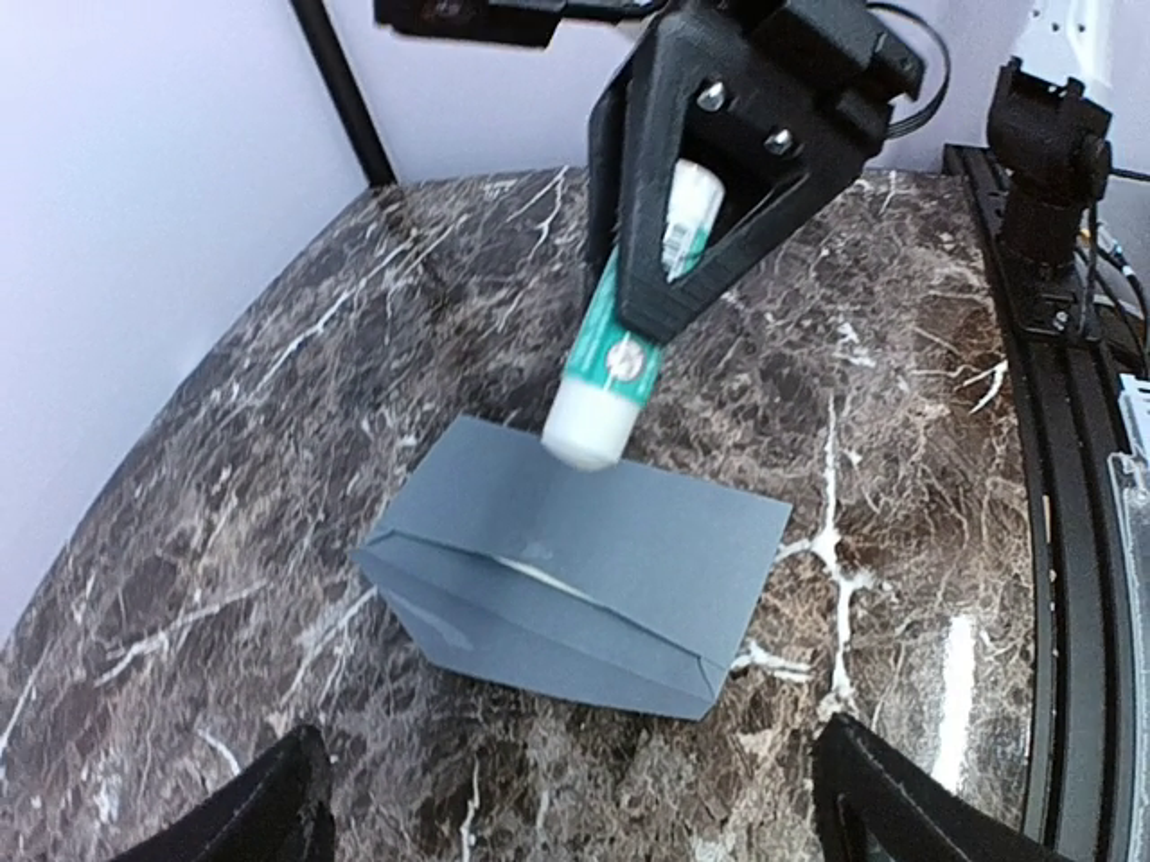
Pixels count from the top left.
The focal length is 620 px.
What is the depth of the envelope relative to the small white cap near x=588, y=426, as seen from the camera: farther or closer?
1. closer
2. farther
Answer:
2
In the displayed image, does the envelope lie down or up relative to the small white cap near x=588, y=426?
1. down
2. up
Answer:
1
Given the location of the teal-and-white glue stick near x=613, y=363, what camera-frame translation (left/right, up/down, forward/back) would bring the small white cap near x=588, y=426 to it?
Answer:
Right: 0.6 cm, up: 1.5 cm, back: 0.1 cm
